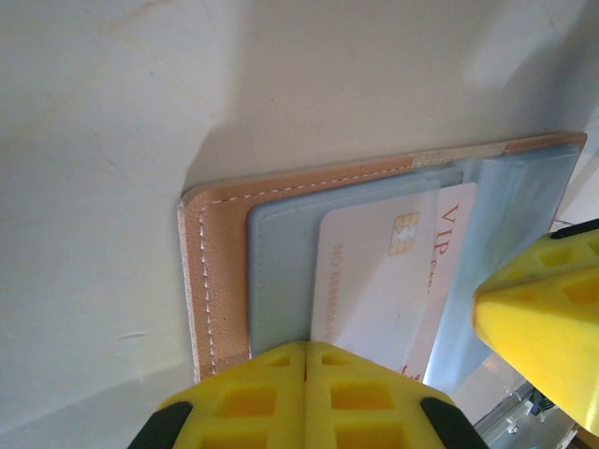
### camera to the spot at (221, 236) distance pls
Options: 4.5 inches | 1.7 inches | 2.8 inches
2.8 inches

### which one is more distant the spot at (475, 409) or the spot at (168, 216)
Options: the spot at (475, 409) | the spot at (168, 216)
the spot at (475, 409)

### Which is nearest the camera out of the spot at (65, 422) and the spot at (539, 155)?
Options: the spot at (65, 422) | the spot at (539, 155)
the spot at (65, 422)

### Depth of the spot at (448, 204) from the viewer?
Options: 4.1 inches | 9.8 inches | 6.4 inches | 2.7 inches
4.1 inches

### What depth would a depth sensor at the camera report for the spot at (148, 291)?
Options: 2.7 inches | 5.6 inches
2.7 inches

### Find the real distance, not the image one, between the spot at (448, 204) and the spot at (148, 291).
Options: 5.5 inches | 1.1 inches | 1.9 inches | 3.2 inches
3.2 inches

### How much is the distance from the spot at (168, 216) to the spot at (539, 155)?
Options: 10.3 inches | 21.7 inches | 4.9 inches
4.9 inches

